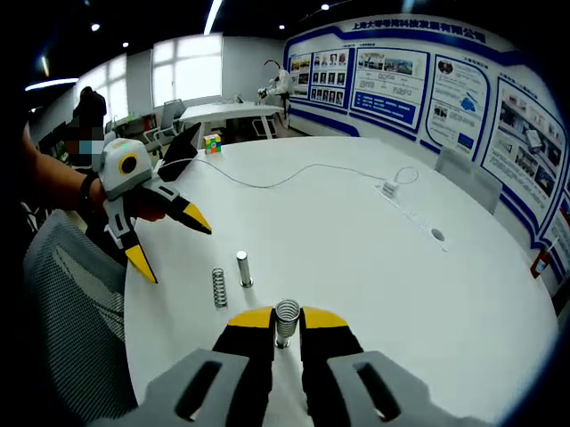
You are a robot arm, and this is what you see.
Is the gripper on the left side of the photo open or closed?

Open

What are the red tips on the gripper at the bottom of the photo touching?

The tips are yellow, not red; they're holding a metal cylinder

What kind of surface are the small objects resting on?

A smooth white tabletop

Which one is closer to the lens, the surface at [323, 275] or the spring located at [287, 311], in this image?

Of the surface at [323, 275] and the spring located at [287, 311], the lower depth value goes to the spring located at [287, 311].

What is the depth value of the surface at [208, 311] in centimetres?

As far as I can tell, the surface at [208, 311] is 19.4 cm from the camera.

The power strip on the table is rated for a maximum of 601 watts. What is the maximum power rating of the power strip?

601 watts

